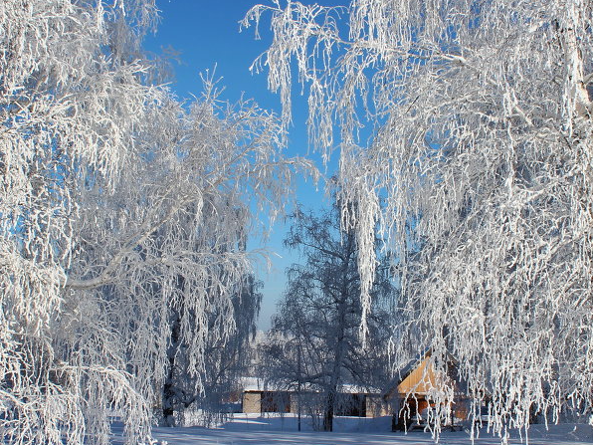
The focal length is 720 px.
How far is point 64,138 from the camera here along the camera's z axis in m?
7.16

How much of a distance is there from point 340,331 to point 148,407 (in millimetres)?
15355

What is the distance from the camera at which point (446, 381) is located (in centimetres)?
692

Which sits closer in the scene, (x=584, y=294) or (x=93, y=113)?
(x=584, y=294)

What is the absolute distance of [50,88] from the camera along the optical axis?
8764 millimetres

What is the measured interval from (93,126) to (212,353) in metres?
16.2

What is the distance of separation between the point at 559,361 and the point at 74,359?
5.29 m

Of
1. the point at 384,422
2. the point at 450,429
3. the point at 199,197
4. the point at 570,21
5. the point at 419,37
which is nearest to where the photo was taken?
the point at 570,21

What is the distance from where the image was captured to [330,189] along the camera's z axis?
23.0 ft

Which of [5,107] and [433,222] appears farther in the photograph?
[5,107]

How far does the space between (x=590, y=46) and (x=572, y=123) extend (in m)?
0.74

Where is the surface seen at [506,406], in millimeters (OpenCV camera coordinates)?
(1771, 1548, 6020)

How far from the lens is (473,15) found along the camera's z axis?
22.9 ft

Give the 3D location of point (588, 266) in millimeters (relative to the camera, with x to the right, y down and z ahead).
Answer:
(2409, 361, 5894)

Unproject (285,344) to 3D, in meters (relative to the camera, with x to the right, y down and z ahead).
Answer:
(-0.37, 4.06, 23.95)

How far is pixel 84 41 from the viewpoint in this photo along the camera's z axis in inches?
337

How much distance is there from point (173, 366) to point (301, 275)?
5.61m

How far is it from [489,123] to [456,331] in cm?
192

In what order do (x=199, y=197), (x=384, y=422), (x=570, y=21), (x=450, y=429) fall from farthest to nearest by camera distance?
(x=384, y=422)
(x=450, y=429)
(x=199, y=197)
(x=570, y=21)

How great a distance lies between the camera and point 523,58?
5.94 meters

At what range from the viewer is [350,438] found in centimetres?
1986

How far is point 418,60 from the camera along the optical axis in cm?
717
